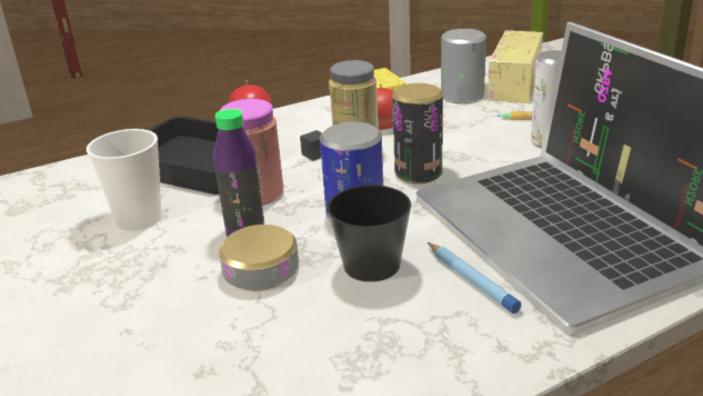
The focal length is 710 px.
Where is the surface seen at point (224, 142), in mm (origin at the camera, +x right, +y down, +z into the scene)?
(-141, -62, 789)

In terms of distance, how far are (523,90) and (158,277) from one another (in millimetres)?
673

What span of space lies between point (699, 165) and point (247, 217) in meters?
0.503

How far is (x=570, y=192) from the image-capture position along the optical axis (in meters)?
0.876

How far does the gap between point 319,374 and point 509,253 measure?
0.848 ft

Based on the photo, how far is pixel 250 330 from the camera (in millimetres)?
703

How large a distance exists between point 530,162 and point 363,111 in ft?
0.779

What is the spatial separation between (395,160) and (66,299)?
17.21 inches

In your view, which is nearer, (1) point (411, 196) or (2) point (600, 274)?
(2) point (600, 274)

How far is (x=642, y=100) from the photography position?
79.6cm

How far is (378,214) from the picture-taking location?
0.796m

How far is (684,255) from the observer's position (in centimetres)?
74.9

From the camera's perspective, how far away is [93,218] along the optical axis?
911 millimetres

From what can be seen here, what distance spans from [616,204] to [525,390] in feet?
1.091

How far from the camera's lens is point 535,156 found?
99.7 cm

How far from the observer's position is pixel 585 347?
655 mm

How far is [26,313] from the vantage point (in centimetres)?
74.8

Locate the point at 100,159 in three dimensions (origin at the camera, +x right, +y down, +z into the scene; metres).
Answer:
(-0.290, -0.044, 0.821)

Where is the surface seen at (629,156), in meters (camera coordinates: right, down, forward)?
(0.329, -0.049, 0.825)
